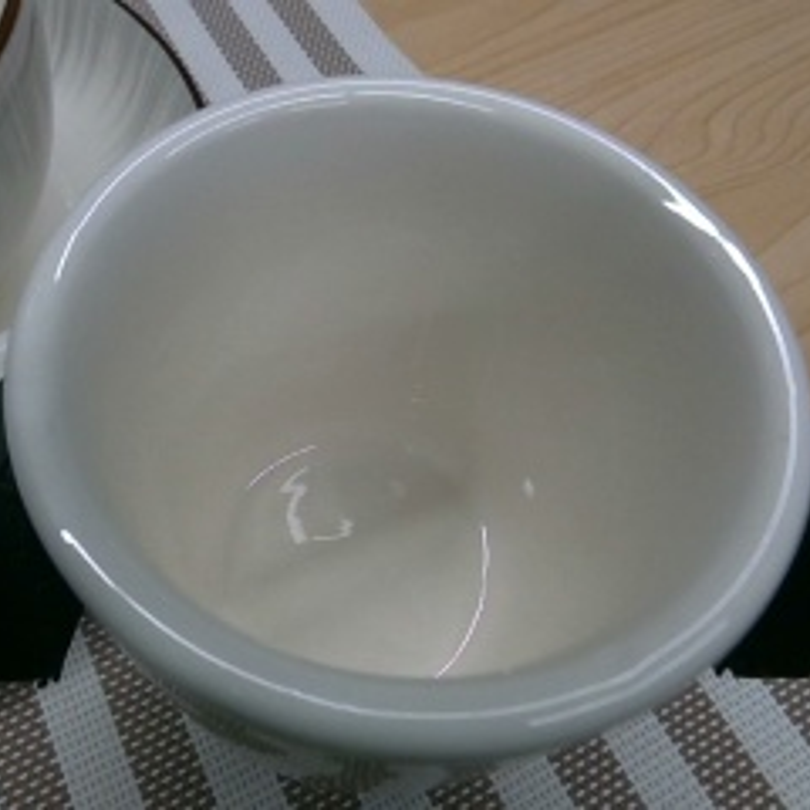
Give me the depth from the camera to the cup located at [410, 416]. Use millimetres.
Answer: Depth: 127 millimetres.
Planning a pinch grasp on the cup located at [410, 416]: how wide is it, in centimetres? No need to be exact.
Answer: Approximately 8 centimetres.
